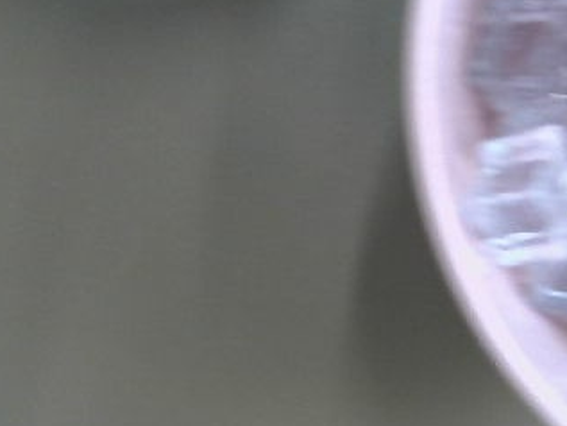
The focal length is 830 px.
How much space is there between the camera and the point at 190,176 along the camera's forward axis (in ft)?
0.87

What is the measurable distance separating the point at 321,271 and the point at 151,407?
68 millimetres

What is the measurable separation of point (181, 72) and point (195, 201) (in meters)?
0.04

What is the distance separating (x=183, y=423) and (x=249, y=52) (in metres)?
0.12

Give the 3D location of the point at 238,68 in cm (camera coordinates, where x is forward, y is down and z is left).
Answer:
(26.3, -4.5, 1.4)

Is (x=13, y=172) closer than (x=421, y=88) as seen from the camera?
No

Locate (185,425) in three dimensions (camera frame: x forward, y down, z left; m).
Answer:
(0.260, 0.066, 0.030)

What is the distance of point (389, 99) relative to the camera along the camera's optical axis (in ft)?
0.83

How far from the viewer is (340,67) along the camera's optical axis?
0.840 feet

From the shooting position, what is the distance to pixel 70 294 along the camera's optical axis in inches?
10.61

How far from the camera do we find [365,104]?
10.00 inches

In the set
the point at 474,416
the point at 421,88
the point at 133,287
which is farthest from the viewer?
the point at 133,287

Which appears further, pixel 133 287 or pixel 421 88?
pixel 133 287

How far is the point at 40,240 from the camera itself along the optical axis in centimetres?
27.2

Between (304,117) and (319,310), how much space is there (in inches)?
2.35

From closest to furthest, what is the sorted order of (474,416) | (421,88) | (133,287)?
1. (421,88)
2. (474,416)
3. (133,287)

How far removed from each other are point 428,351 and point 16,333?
130 millimetres

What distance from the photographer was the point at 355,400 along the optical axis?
25.0 centimetres

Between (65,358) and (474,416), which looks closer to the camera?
(474,416)

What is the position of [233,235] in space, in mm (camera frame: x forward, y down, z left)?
(260, 7, 15)

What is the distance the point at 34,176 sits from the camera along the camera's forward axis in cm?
27.4

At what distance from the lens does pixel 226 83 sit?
0.864ft

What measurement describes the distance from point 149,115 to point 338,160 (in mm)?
62
